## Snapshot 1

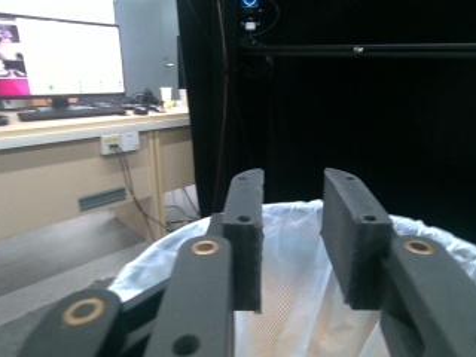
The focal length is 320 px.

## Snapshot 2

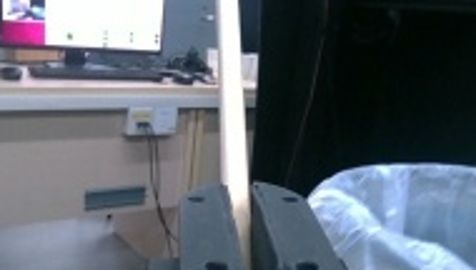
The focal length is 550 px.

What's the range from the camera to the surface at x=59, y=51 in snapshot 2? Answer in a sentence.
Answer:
The surface at x=59, y=51 in snapshot 2 has a depth from the camera of 1.88 meters.
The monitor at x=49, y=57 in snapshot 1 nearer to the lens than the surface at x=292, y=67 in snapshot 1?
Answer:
Nope
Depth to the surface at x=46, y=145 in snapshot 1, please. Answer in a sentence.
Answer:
The distance from the camera to the surface at x=46, y=145 in snapshot 1 is 1.32 meters.
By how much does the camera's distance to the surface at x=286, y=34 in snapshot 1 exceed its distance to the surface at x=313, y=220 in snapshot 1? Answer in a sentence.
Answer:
Measured from the camera, the surface at x=286, y=34 in snapshot 1 sits behind the surface at x=313, y=220 in snapshot 1 by 1.02 meters.
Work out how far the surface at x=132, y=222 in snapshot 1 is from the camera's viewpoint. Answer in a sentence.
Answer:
The z-distance from the camera to the surface at x=132, y=222 in snapshot 1 is 2.00 meters.
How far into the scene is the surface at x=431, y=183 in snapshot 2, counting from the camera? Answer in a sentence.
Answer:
In camera coordinates, the surface at x=431, y=183 in snapshot 2 has a depth of 0.42 meters.
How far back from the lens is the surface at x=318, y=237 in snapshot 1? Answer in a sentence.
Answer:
Relative to the camera, the surface at x=318, y=237 in snapshot 1 sits at a depth of 0.27 meters.
